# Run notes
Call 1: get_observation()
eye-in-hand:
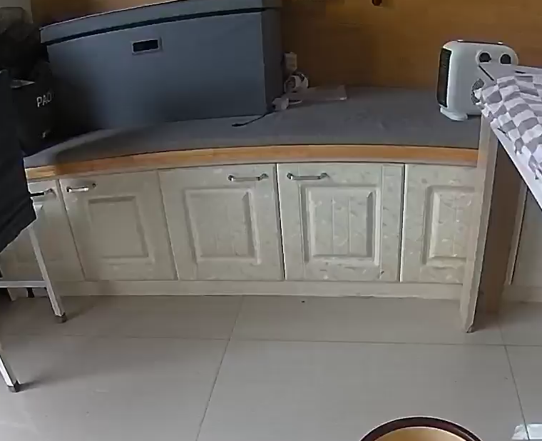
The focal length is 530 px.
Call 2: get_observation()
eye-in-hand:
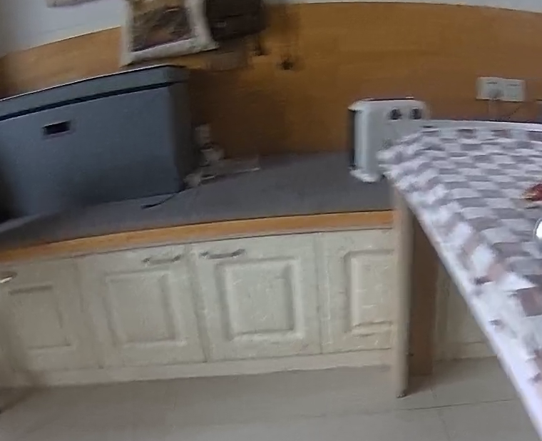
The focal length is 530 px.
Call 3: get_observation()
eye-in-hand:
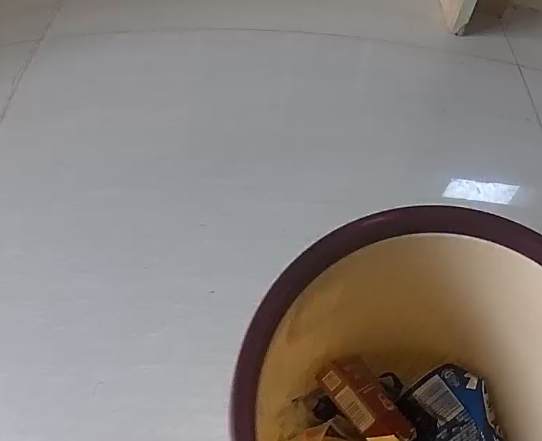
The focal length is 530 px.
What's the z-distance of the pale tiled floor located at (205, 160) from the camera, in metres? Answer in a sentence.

As far as I can tell, the pale tiled floor located at (205, 160) is 0.64m from the camera.

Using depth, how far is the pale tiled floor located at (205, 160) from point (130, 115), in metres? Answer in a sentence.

The real-world distance between the pale tiled floor located at (205, 160) and point (130, 115) is approximately 0.13m.

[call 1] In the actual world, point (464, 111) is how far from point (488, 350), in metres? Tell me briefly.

Straight-line distance, point (464, 111) to point (488, 350): 0.68m.

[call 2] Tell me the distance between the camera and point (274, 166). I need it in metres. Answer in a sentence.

Seen from the camera, point (274, 166) lies at a depth of 1.73m.

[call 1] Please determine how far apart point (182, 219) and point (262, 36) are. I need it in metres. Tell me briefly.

The estimated distance from point (262, 36) to point (182, 219) is 0.58m.

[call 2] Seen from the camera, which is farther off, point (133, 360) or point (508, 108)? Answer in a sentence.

Of point (133, 360) and point (508, 108), the one sitting further away is point (508, 108).

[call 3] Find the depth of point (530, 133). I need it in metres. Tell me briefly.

The range from the camera to point (530, 133) is 0.71m.

